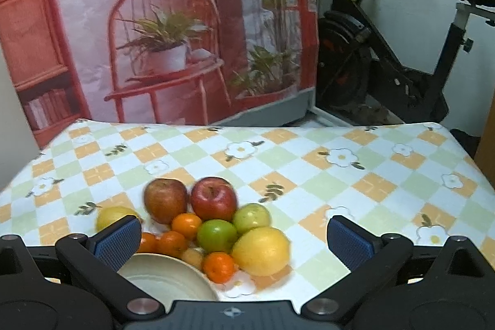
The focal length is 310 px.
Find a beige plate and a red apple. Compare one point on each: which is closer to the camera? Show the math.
Beige plate: pixel (167, 278), depth ≈ 33.2 cm
Red apple: pixel (212, 195), depth ≈ 38.8 cm
Depths: 33.2 < 38.8
Answer: beige plate
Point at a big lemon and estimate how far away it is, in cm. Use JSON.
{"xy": [260, 252], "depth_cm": 30.9}
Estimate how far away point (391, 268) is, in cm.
6.7
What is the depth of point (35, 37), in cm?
73.9
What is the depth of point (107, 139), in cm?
64.8
